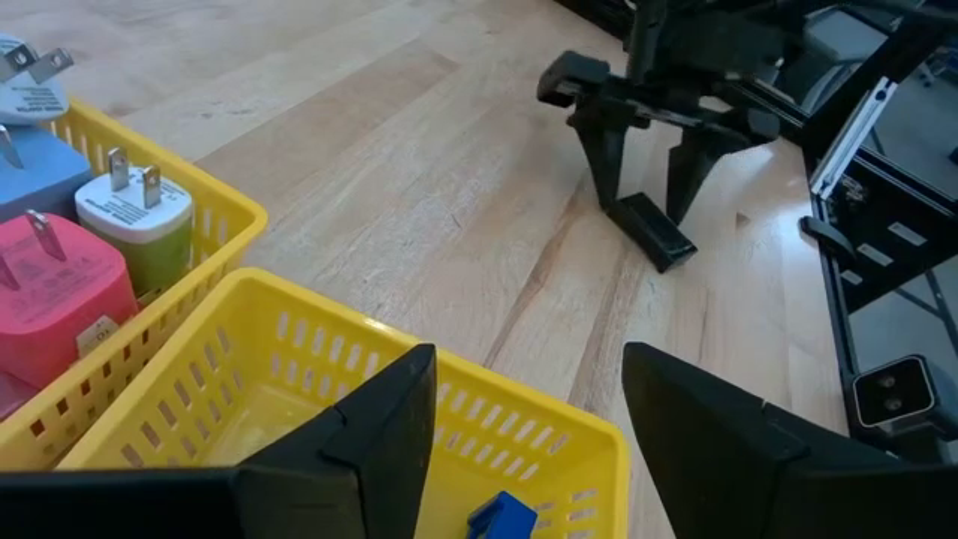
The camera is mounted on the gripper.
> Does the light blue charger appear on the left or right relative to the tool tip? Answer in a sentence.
To center on the light blue charger, the arm must translate left.
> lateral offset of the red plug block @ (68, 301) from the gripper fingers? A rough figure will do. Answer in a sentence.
Taken left-right from the claw, the red plug block @ (68, 301) is located 124 millimetres left.
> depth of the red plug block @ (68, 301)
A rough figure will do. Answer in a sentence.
From the lens, the red plug block @ (68, 301) is about 131 millimetres away.
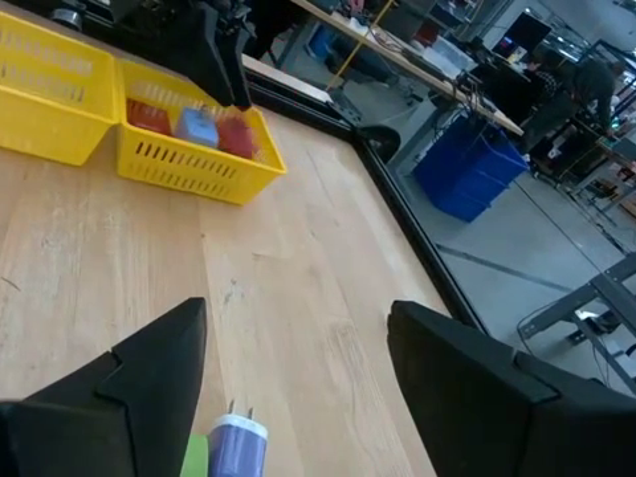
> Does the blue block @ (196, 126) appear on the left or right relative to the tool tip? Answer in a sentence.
To center on the blue block @ (196, 126), the arm must translate left.
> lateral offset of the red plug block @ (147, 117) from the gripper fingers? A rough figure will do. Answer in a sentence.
Taken left-right from the claw, the red plug block @ (147, 117) is located 114 millimetres left.
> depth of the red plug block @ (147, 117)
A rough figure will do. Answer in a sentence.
From the lens, the red plug block @ (147, 117) is about 411 millimetres away.
